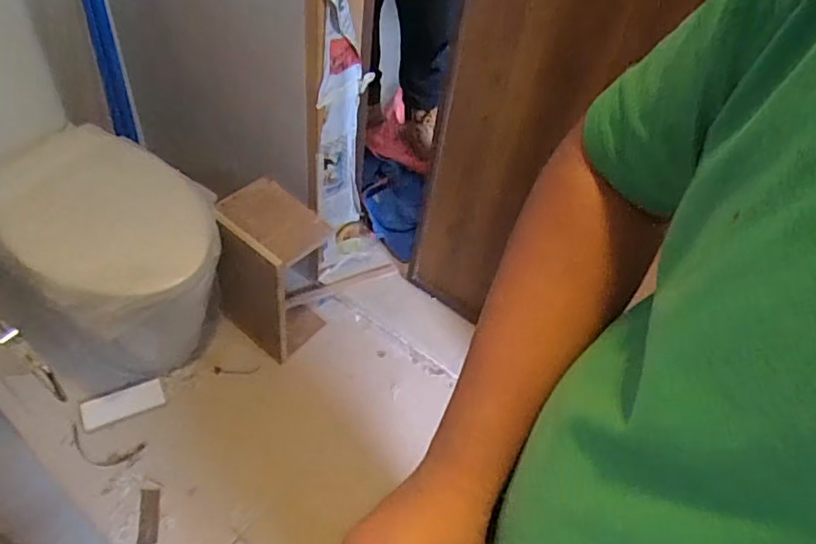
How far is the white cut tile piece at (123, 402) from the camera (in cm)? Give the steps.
Edge pixels: (80, 419), (164, 389)
Physical size ≈ 20.9 cm
Size in pixels = √((164 - 80)² + (419 - 389)²) = 89 px
Focal length ≈ 600 px
Depth = focal length · physical size / size in pixels = 600 · 20.9 / 89 = 140.9 cm
